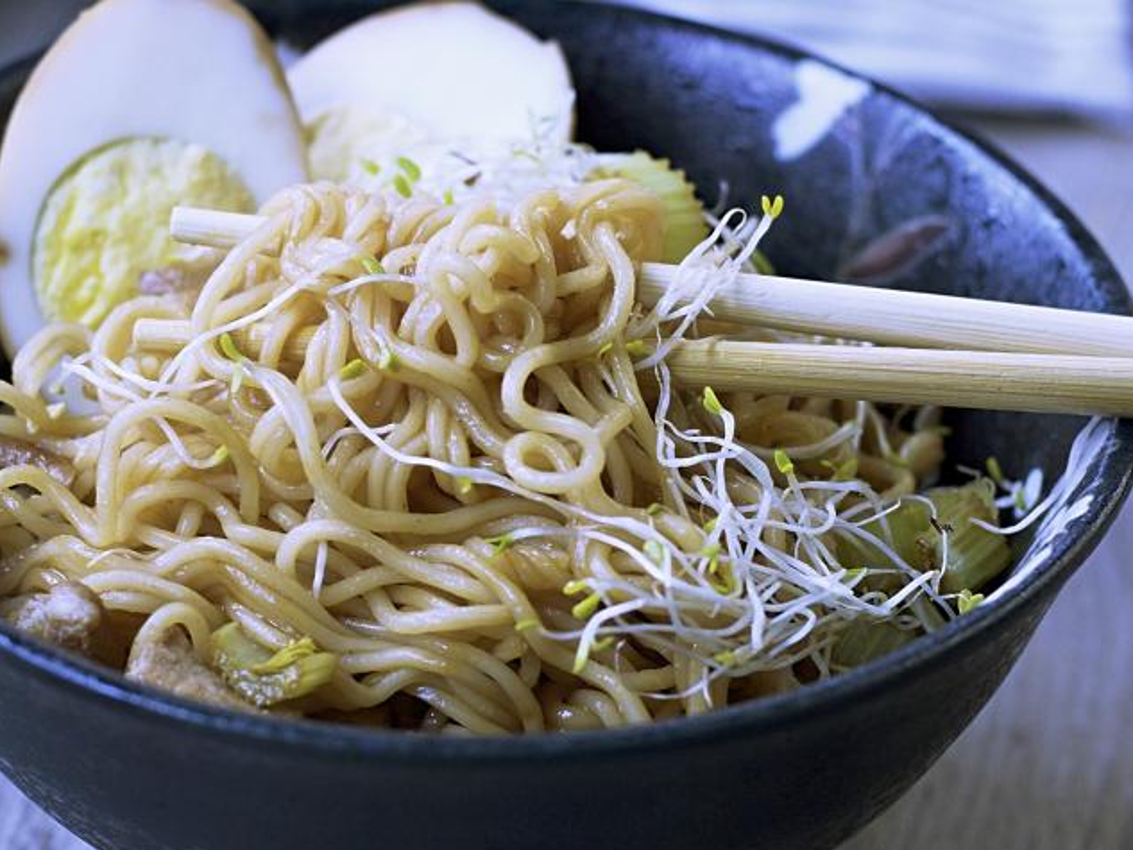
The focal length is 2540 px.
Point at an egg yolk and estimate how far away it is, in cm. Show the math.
Position in the image: (122, 222)
Edge pixels: (38, 292), (208, 149)
Apparent size = sqrt((208 - 38)^2 + (292 - 149)^2) = 222 px
Real size ≈ 3.0 cm
Depth = focal length * real size / apparent size = 2540 * 3.0 / 222 = 34.3 cm
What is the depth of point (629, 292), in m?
0.294
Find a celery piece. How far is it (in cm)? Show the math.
Position in the image: (928, 539)
Edge pixels: (840, 546), (1006, 539)
Apparent size = sqrt((1006 - 840)^2 + (546 - 539)^2) = 166 px
Real size ≈ 2.0 cm
Depth = focal length * real size / apparent size = 2540 * 2.0 / 166 = 30.6 cm
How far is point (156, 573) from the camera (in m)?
0.294
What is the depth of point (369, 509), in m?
0.293
